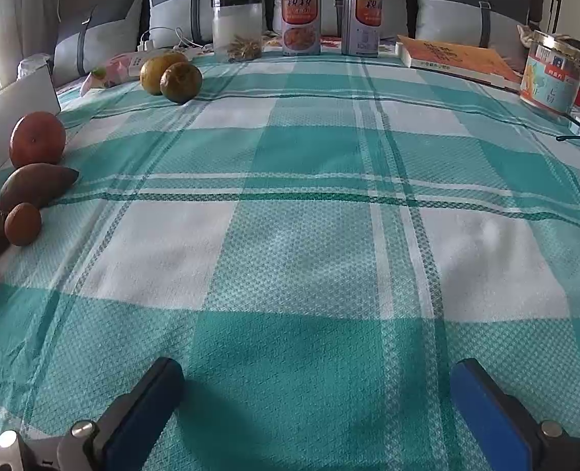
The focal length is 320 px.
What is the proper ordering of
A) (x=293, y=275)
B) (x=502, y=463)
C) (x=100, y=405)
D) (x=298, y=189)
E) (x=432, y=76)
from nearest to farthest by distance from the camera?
(x=502, y=463), (x=100, y=405), (x=293, y=275), (x=298, y=189), (x=432, y=76)

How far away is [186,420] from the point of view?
0.093m

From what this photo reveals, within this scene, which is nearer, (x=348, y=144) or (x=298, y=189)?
(x=298, y=189)

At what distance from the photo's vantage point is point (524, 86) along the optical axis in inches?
13.07

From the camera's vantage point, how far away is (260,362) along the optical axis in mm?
109

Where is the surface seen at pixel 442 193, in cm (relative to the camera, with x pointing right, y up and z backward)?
(9.2, 2.7, -17.7)

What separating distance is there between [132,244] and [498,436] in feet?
0.598

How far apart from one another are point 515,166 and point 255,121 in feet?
0.723

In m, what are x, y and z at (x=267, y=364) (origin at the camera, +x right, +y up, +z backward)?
(-0.009, -0.047, -0.108)

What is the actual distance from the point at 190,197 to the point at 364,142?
0.130 metres

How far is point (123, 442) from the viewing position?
60mm

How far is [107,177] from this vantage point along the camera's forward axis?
21.6 cm

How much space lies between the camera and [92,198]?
19.6 centimetres

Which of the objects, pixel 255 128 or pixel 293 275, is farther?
pixel 255 128

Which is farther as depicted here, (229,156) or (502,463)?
(229,156)

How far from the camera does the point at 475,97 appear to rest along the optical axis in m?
0.328

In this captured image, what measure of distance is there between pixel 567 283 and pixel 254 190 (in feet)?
0.625

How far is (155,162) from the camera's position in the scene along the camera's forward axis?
0.733ft

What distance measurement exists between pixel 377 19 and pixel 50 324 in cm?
55.5

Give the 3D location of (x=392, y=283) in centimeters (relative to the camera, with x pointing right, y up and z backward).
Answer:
(4.5, -2.1, -13.0)

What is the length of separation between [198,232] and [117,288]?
52mm

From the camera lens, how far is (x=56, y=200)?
0.203 meters

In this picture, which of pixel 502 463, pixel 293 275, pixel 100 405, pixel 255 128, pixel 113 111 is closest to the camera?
pixel 502 463
